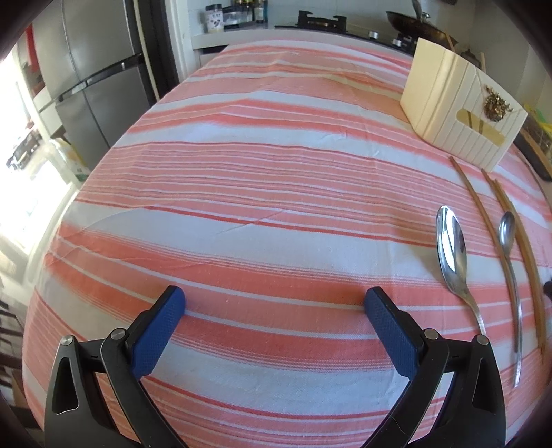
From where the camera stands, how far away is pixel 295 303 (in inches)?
4.21

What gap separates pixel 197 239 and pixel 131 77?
31.67 inches

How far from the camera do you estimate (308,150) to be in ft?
0.556

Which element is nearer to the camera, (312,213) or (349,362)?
(349,362)

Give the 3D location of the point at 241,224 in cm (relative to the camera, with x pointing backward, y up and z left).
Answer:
(-13.2, 0.3, 2.0)

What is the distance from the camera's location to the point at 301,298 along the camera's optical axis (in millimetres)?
108

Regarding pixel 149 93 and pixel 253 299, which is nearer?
pixel 253 299

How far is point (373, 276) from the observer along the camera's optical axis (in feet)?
0.374

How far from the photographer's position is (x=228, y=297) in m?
0.108

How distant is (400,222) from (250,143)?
13.7cm

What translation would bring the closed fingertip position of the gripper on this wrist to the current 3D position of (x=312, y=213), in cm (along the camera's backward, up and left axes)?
(-0.6, 4.5, -2.5)

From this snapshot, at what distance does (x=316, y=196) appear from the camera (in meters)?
0.144

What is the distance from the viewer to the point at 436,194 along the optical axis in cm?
14.9

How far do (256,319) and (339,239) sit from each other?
0.068 metres

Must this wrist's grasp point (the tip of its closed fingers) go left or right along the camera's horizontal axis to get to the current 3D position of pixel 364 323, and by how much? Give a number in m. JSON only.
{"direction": "right", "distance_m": 0.049}

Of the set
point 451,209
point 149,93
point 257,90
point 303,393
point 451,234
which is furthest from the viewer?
point 149,93

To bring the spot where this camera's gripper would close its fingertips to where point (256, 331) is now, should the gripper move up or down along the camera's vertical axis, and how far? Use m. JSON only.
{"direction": "down", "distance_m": 0.018}

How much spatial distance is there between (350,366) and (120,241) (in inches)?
6.49

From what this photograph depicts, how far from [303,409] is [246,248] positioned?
0.096 metres

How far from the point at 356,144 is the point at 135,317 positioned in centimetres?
22.0

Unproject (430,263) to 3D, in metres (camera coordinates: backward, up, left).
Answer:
(-0.116, -0.024, -0.108)

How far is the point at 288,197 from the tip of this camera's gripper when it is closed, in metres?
0.058

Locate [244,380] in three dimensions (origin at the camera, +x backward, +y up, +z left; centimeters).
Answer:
(-8.5, -7.5, 1.5)

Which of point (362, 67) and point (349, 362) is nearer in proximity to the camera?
point (349, 362)

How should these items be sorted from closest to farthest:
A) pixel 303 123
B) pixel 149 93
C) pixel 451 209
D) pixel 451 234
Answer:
pixel 451 234
pixel 451 209
pixel 303 123
pixel 149 93

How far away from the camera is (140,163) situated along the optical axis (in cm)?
16.8

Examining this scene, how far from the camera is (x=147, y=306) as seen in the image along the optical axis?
0.103 m
